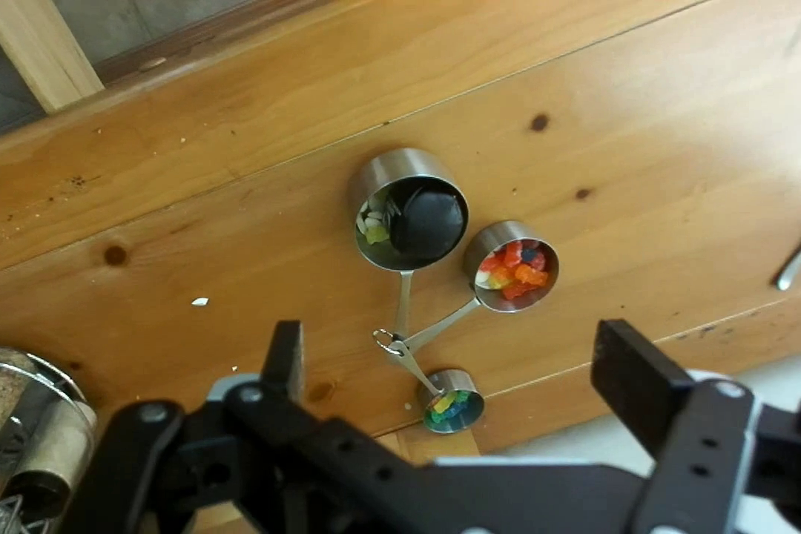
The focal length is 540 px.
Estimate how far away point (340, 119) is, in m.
0.389
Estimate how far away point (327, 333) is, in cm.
49.0
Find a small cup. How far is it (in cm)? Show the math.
Position in the image: (406, 164)
Edge pixels: (388, 152), (426, 266)
Size in the image = sqrt((426 - 388)^2 + (266 - 152)^2) = 120 px
Real size: about 9.0 cm
Distance = focal length * real size / size in the image = 540 * 9.0 / 120 = 40.5 cm
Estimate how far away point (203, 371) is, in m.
0.496
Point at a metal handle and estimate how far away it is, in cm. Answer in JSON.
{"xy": [785, 279], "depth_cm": 50.6}
